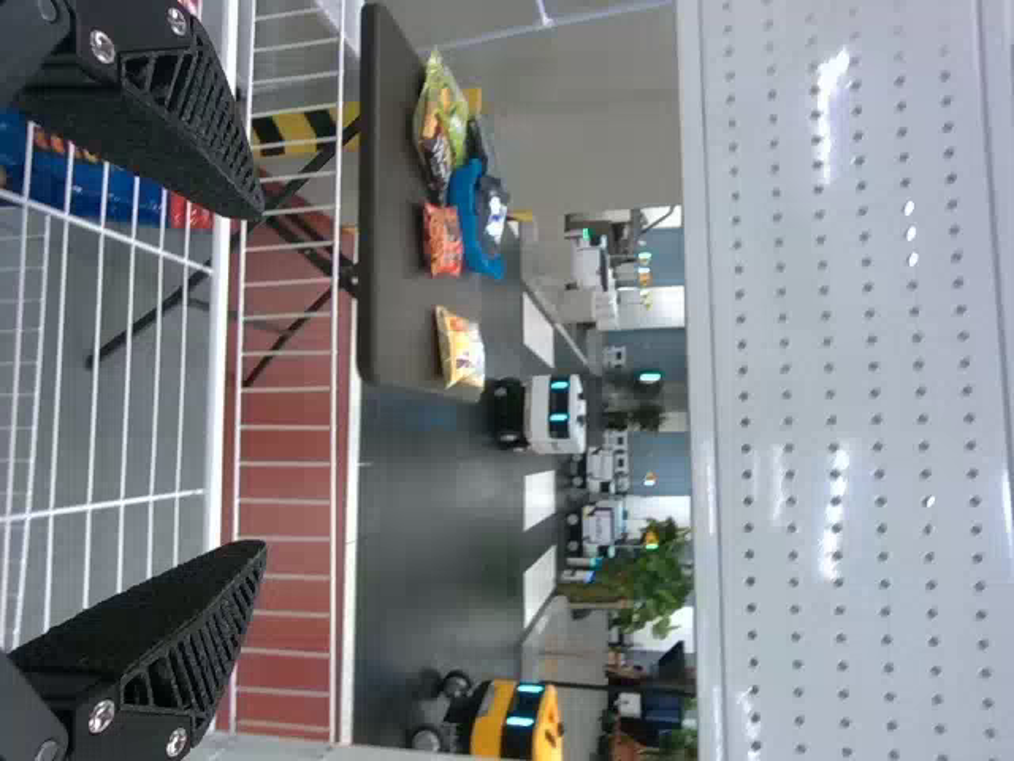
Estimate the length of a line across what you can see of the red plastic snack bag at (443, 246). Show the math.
Physical size ≈ 15.6 cm
Opposite edges: (441, 207), (445, 275)
Apparent size = sqrt((445 - 441)^2 + (275 - 207)^2) = 68 px
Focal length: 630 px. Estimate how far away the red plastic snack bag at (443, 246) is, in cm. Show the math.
Distance = focal length * physical size / apparent size = 630 * 15.6 / 68 = 144.5 cm
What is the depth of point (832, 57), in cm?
39.3
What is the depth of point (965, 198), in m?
0.373
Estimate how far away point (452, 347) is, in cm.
148.5
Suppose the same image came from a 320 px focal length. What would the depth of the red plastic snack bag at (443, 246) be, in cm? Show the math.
Distance = focal length * physical size / apparent size = 320 * 15.6 / 68 = 73.4 cm
